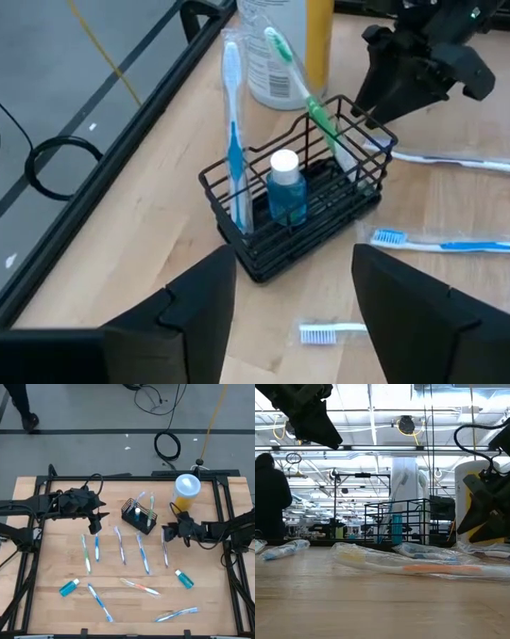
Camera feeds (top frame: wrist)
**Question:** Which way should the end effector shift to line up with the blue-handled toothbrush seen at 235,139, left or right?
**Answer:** left

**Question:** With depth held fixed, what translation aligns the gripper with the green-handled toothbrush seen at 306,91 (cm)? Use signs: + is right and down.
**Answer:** [2.7, -3.9]

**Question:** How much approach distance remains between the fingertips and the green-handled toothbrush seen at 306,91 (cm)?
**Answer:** 20.0

